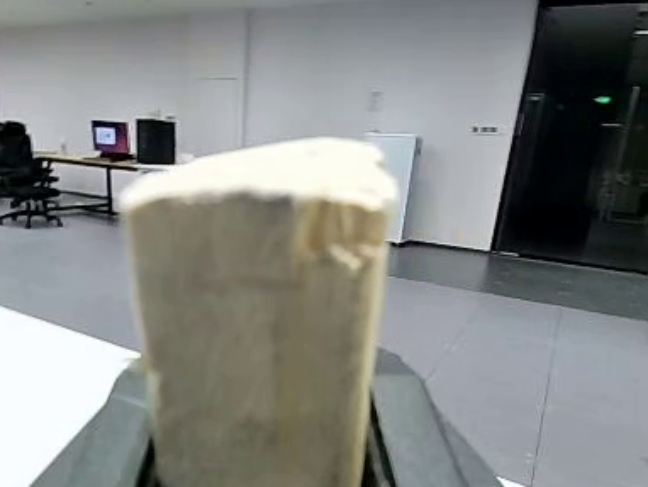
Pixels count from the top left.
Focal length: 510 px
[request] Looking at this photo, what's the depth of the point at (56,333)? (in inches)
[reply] 24.9
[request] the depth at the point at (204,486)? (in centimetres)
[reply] 5.8
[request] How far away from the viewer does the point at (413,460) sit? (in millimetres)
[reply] 60
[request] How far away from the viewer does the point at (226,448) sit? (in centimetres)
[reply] 5.6
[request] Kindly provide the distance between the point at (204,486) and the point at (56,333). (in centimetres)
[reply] 66.9
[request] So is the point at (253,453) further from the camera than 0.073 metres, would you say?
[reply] No.
